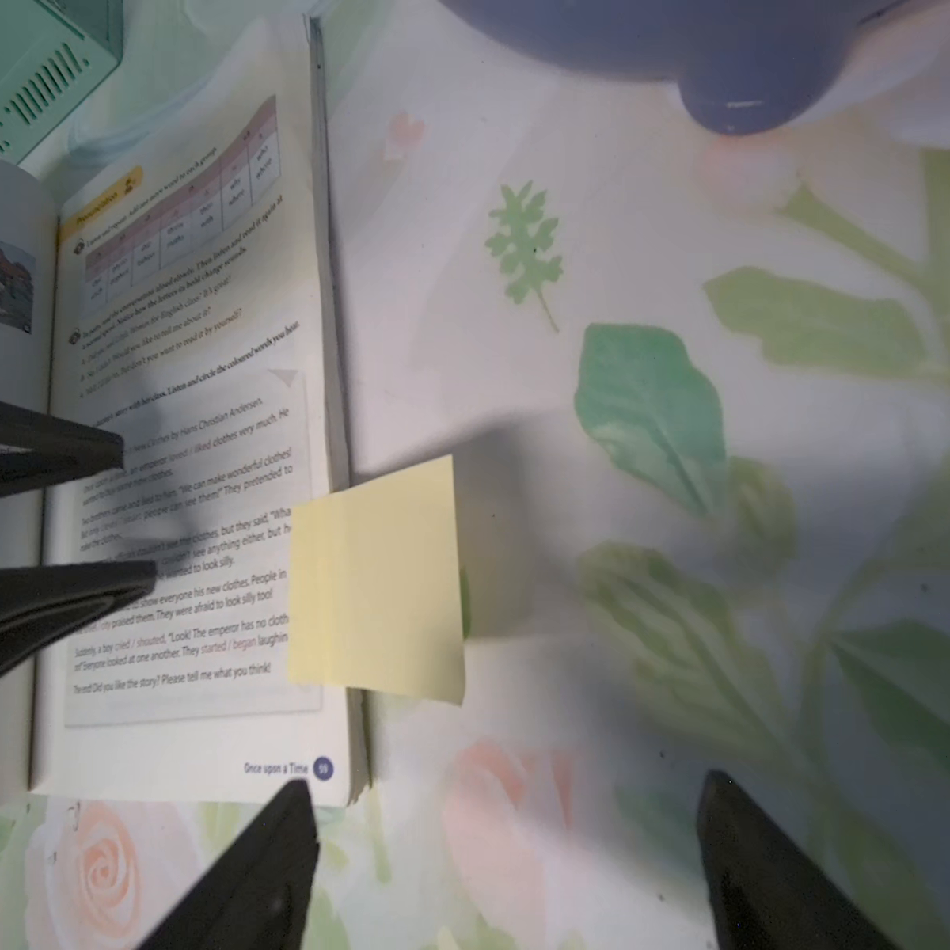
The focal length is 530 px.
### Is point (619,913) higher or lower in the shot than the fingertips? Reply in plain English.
In the shot, point (619,913) appears lower than the fingertips.

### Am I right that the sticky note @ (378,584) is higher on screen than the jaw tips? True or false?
True.

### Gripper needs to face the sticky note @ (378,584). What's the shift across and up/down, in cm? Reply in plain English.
Adjust 2.9 cm left and 0.5 cm up.

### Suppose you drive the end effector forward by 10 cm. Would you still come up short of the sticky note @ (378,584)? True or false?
False

